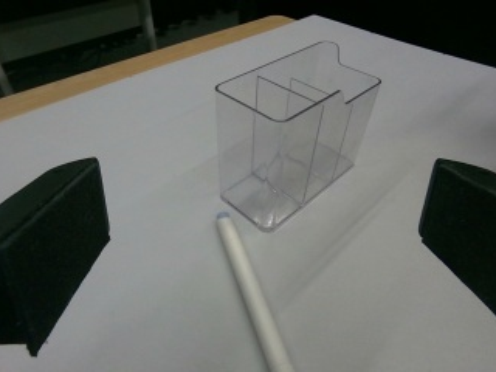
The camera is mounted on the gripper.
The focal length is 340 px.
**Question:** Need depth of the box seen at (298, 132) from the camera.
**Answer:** I'd say 21.4 cm.

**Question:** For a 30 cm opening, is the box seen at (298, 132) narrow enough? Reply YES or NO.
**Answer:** YES

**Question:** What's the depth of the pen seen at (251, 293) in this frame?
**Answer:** The pen seen at (251, 293) sits about 21.8 cm away.

